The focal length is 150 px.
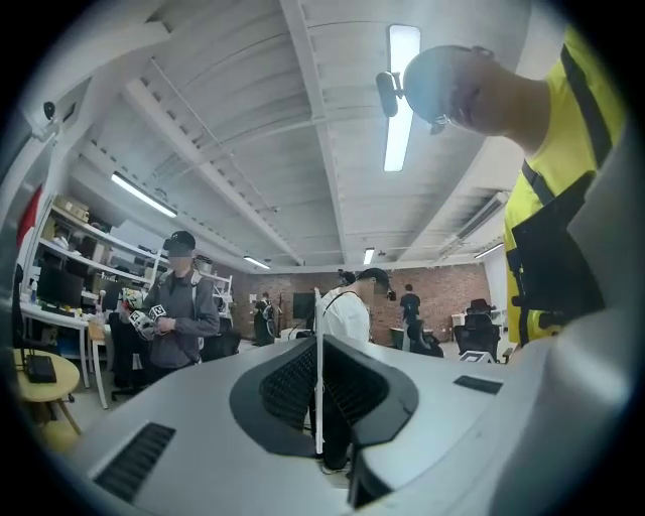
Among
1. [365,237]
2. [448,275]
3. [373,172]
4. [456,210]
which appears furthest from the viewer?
[448,275]

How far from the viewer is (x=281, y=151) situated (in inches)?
59.07

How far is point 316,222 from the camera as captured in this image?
2938mm

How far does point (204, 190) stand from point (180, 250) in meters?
1.911

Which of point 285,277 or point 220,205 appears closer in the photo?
point 220,205

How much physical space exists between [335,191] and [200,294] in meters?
1.797

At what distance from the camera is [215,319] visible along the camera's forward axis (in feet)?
2.629

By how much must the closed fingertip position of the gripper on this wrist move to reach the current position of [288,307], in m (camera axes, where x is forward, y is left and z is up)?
(4.353, 1.053, -1.471)

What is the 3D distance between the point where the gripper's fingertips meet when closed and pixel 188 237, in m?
1.152

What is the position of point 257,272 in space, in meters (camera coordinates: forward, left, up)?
(5.119, 2.314, -0.512)

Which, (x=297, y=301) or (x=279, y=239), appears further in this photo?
(x=297, y=301)

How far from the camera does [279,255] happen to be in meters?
4.358

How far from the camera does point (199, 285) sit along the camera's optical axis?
827 mm

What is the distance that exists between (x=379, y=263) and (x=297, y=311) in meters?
2.925

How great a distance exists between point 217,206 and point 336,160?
2.213m

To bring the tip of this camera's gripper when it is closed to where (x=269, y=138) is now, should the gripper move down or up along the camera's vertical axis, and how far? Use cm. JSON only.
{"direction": "up", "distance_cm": 133.8}

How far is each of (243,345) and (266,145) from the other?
4.824 m

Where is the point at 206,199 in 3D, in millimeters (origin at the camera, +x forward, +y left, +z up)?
(2159, 2024, 1028)

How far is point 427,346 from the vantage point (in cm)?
80.1

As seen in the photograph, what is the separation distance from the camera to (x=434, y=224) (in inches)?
109.02

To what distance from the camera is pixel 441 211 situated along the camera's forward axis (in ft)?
6.824

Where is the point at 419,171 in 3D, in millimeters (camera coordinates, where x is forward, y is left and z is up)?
(1651, -1278, 1143)

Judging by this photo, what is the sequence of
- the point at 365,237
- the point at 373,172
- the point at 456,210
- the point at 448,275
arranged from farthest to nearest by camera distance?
the point at 448,275 → the point at 365,237 → the point at 456,210 → the point at 373,172

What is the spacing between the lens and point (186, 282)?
777mm

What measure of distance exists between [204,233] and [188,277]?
9.832ft

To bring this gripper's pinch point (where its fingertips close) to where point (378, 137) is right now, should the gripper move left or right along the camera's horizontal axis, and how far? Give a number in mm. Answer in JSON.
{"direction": "right", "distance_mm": 578}

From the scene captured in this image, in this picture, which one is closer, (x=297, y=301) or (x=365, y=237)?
(x=365, y=237)
